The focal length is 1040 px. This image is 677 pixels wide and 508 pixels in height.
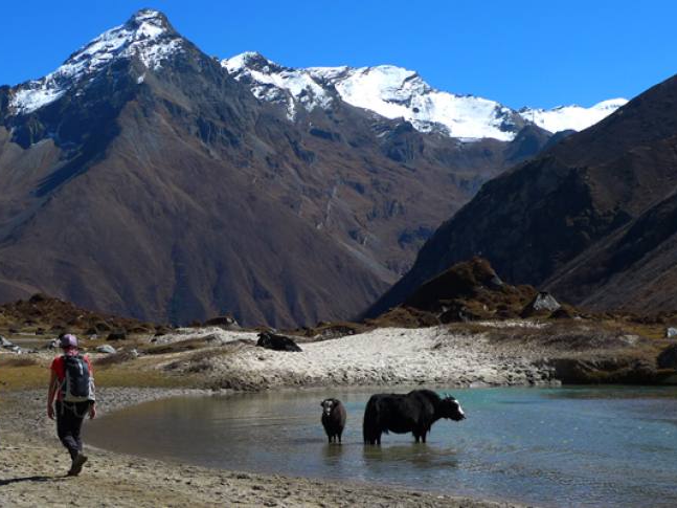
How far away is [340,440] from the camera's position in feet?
106

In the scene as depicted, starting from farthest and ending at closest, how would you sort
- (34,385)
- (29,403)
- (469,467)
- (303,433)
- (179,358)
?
(179,358), (34,385), (29,403), (303,433), (469,467)

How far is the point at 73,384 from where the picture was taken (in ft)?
68.3

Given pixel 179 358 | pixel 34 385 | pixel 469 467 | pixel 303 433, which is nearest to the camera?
pixel 469 467

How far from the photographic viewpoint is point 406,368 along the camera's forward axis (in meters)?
60.2

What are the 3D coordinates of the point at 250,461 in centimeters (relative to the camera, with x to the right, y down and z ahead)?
(-241, 568, 2847)

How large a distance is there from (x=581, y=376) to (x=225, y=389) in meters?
19.6

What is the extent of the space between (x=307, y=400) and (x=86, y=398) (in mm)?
27065

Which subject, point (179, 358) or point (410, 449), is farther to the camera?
point (179, 358)

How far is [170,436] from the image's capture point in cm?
3394

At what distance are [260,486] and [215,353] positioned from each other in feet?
125

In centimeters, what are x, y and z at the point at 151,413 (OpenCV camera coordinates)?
(-754, 640, 4168)

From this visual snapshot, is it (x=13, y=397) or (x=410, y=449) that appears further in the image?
(x=13, y=397)

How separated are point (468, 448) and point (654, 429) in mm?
7734

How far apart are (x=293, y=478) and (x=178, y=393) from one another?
27800 mm

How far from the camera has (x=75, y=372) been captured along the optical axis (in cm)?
2083

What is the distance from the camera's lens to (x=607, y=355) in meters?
58.7

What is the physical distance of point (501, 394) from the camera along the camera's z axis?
5069 centimetres

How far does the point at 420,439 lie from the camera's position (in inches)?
1271

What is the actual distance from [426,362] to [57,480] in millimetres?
41855

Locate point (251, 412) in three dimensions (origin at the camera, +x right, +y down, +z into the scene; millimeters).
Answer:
(-3531, 6424, 42239)

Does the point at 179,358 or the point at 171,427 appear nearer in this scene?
the point at 171,427

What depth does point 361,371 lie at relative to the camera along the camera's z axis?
59.1 m
